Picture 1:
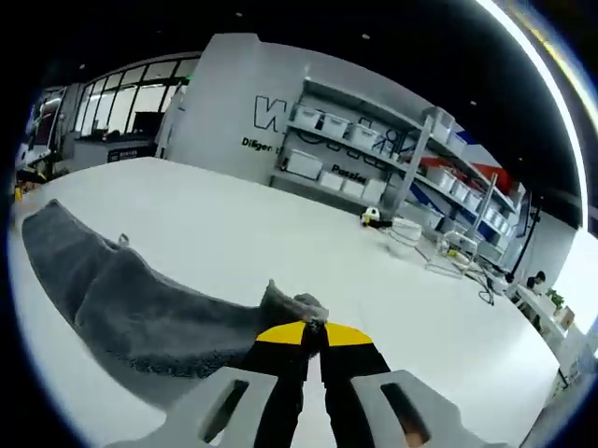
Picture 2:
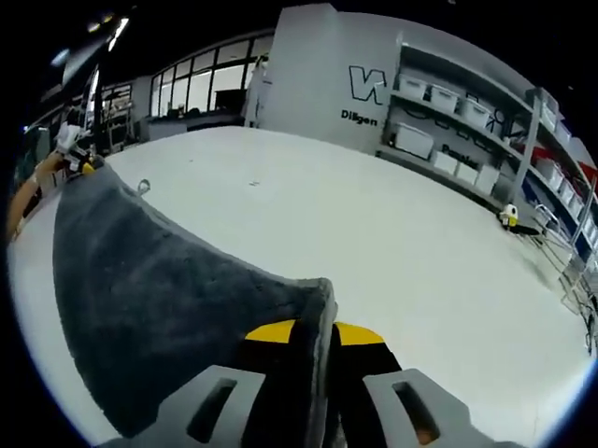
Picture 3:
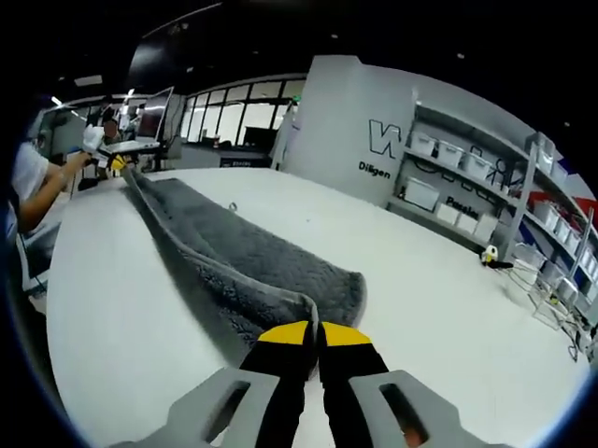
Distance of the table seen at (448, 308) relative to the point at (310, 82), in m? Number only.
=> 3.19
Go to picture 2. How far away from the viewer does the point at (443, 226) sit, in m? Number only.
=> 0.31
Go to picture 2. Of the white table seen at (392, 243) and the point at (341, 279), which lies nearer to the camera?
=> point at (341, 279)
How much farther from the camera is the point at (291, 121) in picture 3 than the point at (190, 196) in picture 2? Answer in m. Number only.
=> 2.21
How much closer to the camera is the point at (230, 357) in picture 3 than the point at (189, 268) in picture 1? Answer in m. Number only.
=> 0.13
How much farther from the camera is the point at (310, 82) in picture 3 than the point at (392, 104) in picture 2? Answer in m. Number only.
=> 0.59
